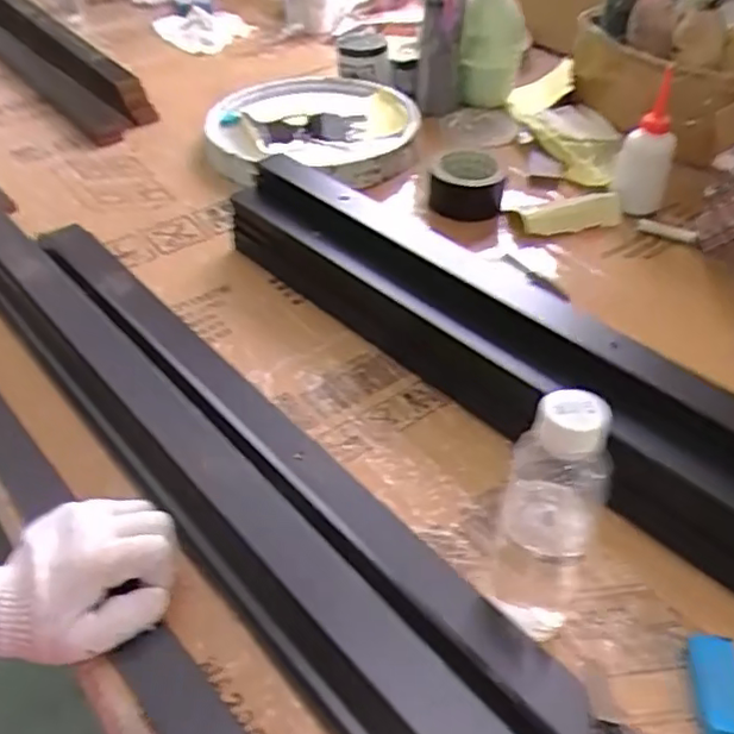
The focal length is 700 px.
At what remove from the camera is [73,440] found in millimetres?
561

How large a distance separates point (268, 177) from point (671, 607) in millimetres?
525

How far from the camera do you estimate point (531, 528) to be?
17.30 inches

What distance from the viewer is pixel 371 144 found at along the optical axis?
2.771 feet

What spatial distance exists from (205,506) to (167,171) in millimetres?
511

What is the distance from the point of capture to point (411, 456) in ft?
1.885

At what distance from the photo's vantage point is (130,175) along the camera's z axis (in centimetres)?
83.6

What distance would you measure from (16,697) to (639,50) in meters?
1.243

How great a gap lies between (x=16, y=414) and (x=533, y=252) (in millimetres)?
526

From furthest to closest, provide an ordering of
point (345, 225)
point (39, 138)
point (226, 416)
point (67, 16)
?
point (67, 16) → point (39, 138) → point (345, 225) → point (226, 416)

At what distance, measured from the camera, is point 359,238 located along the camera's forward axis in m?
0.649

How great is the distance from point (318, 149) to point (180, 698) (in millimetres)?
626

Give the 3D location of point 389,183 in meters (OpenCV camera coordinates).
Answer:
(0.026, -0.214, 0.822)

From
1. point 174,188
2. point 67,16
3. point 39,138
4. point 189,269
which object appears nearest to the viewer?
point 189,269

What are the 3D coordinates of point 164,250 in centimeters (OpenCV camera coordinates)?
(-21.5, -12.4, 74.9)

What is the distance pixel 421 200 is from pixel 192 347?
32.8cm

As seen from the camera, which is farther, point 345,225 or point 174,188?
point 174,188

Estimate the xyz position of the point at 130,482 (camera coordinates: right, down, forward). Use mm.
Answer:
(-178, 87, 529)

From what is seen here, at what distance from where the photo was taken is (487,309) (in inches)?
22.96

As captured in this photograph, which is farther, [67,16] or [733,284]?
[67,16]

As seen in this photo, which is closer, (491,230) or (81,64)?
(491,230)

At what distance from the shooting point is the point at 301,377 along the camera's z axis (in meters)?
0.624

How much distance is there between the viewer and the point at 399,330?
0.622m
